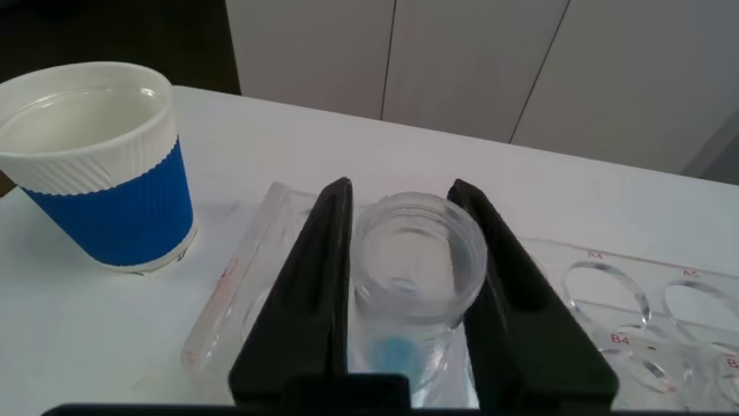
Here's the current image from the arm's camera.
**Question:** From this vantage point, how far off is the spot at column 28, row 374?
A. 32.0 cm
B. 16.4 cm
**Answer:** B. 16.4 cm

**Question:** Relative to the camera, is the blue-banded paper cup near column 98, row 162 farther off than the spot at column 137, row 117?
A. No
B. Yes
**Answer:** A. No

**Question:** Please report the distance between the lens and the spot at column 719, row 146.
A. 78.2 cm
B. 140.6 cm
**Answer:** A. 78.2 cm

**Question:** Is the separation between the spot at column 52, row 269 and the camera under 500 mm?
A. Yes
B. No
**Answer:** A. Yes

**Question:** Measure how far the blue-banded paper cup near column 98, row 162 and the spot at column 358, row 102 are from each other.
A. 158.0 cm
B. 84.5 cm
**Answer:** B. 84.5 cm

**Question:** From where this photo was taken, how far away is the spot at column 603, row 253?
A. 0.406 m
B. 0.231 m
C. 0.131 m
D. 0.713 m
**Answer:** B. 0.231 m

